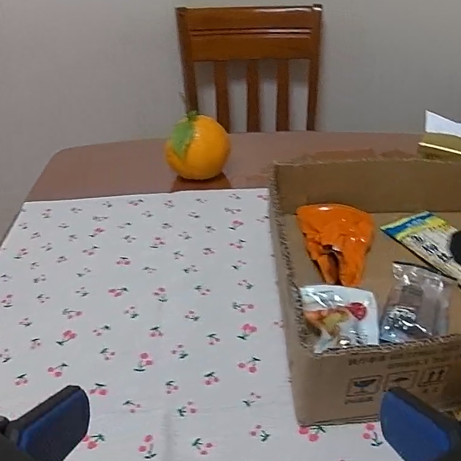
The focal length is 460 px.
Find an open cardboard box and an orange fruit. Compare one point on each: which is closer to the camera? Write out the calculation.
Open cardboard box: pixel (445, 374), depth ≈ 27.0 cm
Orange fruit: pixel (197, 155), depth ≈ 52.8 cm
Depths: 27.0 < 52.8
Answer: open cardboard box
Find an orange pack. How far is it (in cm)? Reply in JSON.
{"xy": [333, 238], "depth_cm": 40.0}
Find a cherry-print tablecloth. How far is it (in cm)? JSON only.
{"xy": [142, 300], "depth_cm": 39.9}
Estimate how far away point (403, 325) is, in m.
0.32
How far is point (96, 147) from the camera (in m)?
0.67
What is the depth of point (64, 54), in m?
1.14
